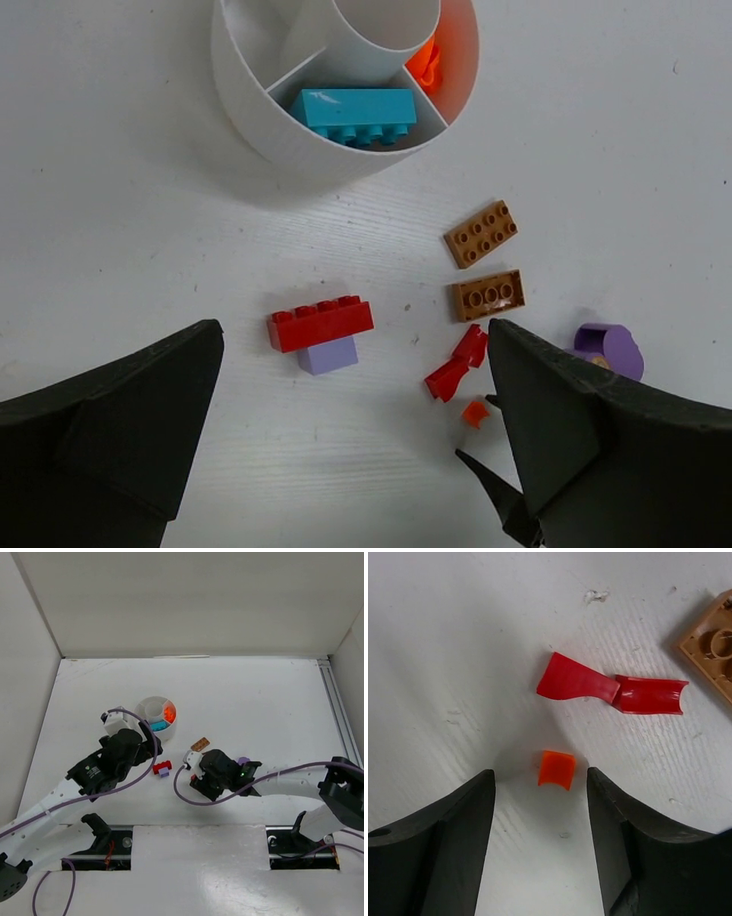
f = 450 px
<question>how far left or right do the fingers have to go to be in line with the lilac brick at pixel column 327, row 357
(1) 2.1 centimetres left
(2) 2.1 centimetres right</question>
<answer>(1) 2.1 centimetres left</answer>
<question>Fingertips: closer than 7 centimetres to the dish at pixel column 263, row 126?
(1) Yes
(2) No</question>
<answer>(2) No</answer>
<question>Relative to my gripper, is the red brick at pixel column 322, row 323 on the left or the right?
(1) left
(2) right</question>
<answer>(1) left</answer>
<question>Would a 3 centimetres advance of the TCP along its approach vector fall short of the red brick at pixel column 322, row 323?
(1) Yes
(2) No</question>
<answer>(1) Yes</answer>
